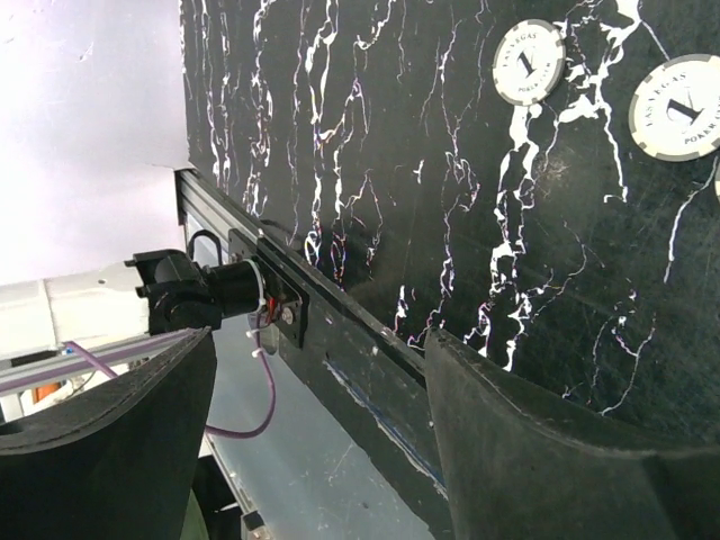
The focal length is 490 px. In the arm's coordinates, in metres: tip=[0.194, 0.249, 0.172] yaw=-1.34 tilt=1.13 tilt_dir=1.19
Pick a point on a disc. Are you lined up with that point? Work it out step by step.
Disc: at (690, 100)
Going straight down, the gripper lands at: (613, 259)
Gap right in the picture ≈ 0.020 m
Gap up in the picture ≈ 0.070 m
Picture right, in the arm's axes = (cos(yaw), sin(yaw)) = (cos(-1.34), sin(-1.34)) = (0.229, -0.973)
Picture up, in the arm's axes = (-sin(yaw), cos(yaw)) = (0.973, 0.229)
Move = gap right * picture right + gap up * picture up = 0.020 * (0.229, -0.973) + 0.070 * (0.973, 0.229) = (0.073, -0.003) m
New position = tip + move = (0.194, 0.249) + (0.073, -0.003) = (0.267, 0.246) m
Length of the move = sqrt(0.073^2 + (-0.003)^2) = 0.073 m
Lined up (within 0.02 m)? 0.073 >= 0.02, so no
